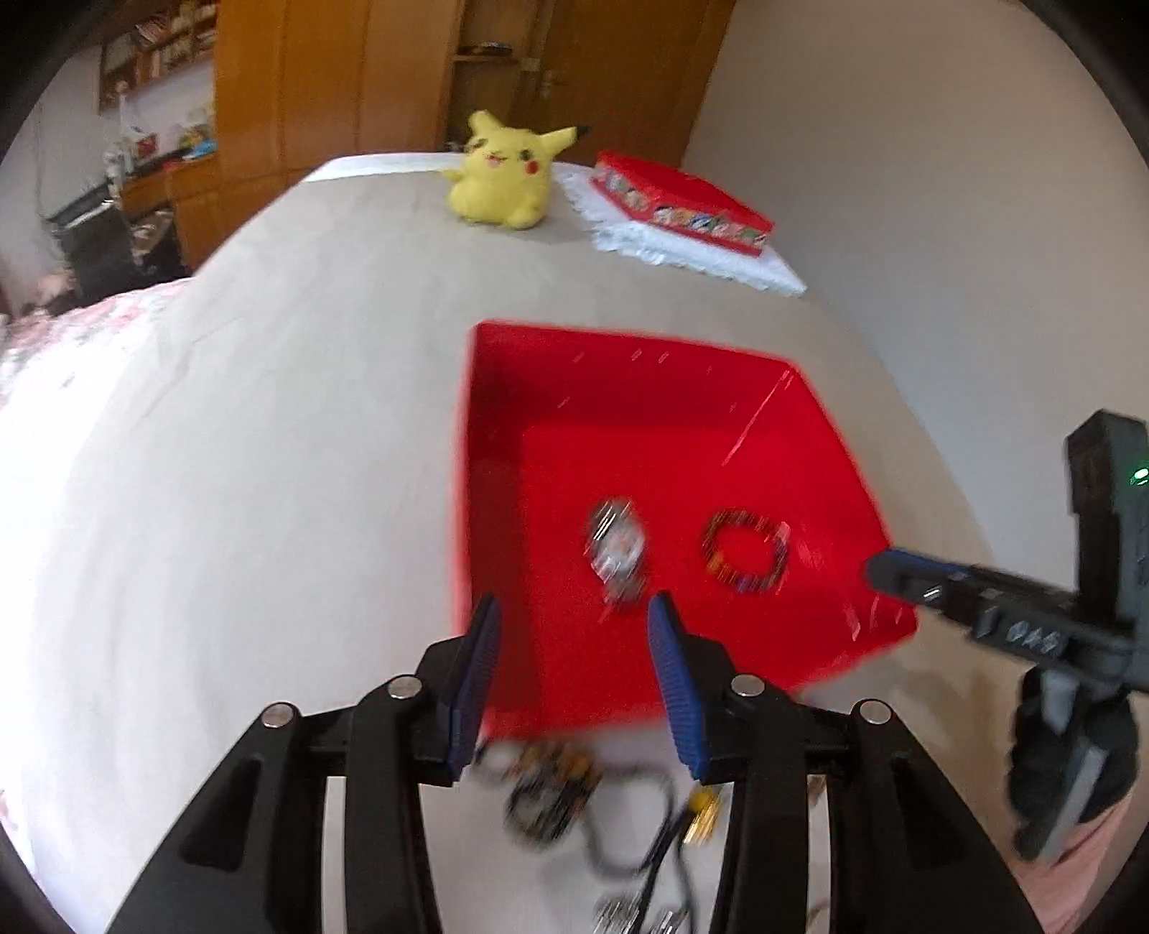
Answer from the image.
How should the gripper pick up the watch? Gently, by the band, avoiding the face.
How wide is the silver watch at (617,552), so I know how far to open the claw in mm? 33 mm
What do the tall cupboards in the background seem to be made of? They seem to be made of wood.
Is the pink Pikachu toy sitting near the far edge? There is a Pikachu there, but it's yellow.
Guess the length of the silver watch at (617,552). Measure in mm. 58 mm
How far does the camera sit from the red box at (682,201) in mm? 507 mm
